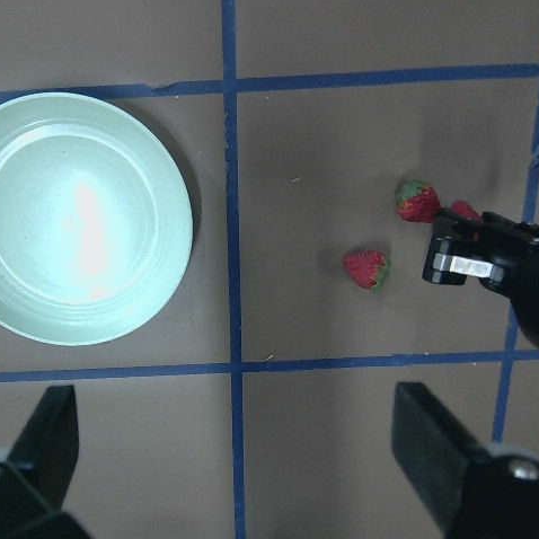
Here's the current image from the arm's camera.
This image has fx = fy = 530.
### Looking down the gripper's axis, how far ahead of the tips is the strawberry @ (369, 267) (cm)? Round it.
About 26 cm.

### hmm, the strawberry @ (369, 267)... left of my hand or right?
Going by the photo, right.

